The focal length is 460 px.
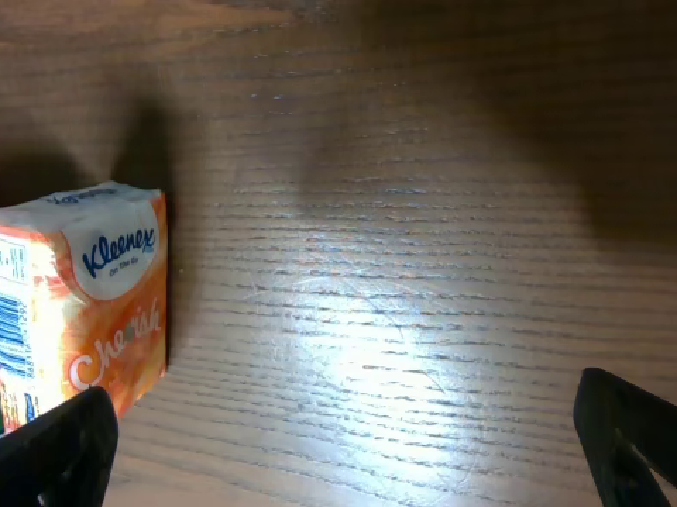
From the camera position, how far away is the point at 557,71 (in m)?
0.117

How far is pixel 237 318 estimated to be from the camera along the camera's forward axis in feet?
0.535

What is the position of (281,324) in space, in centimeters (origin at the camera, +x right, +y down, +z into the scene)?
(-2.0, 2.5, 15.9)

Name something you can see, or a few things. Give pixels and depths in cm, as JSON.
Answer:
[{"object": "orange tissue pack", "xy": [83, 304], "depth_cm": 12.2}]

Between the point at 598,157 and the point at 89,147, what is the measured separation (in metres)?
0.159

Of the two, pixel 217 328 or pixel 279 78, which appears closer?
pixel 279 78

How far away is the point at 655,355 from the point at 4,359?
0.602ft

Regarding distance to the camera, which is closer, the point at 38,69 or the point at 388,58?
the point at 388,58

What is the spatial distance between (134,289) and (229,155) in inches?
2.02

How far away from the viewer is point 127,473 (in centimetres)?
20.2

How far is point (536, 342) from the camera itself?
140 millimetres

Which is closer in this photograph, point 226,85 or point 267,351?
point 226,85

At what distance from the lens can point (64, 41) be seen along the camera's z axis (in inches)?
5.79

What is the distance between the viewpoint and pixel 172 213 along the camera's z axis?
0.513 ft

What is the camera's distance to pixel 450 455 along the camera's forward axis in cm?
15.9

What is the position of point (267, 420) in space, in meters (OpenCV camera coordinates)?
(-0.027, 0.064, 0.174)

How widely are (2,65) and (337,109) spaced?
0.121m

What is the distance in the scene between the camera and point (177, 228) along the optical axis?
0.158m
